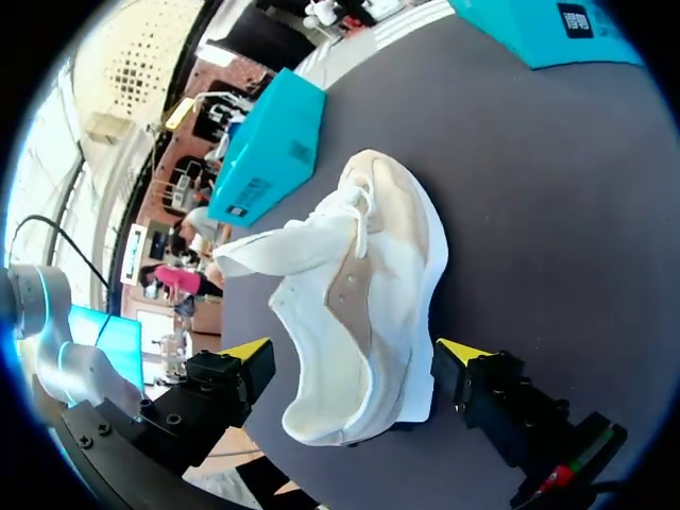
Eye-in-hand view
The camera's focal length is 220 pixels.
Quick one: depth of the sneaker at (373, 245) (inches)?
6.2 in
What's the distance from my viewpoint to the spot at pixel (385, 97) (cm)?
30.3 cm
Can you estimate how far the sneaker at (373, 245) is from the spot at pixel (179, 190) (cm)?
570.1 cm
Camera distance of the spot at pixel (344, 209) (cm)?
16.7 cm
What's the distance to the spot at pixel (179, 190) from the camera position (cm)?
380.8 cm
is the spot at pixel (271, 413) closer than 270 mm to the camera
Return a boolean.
false
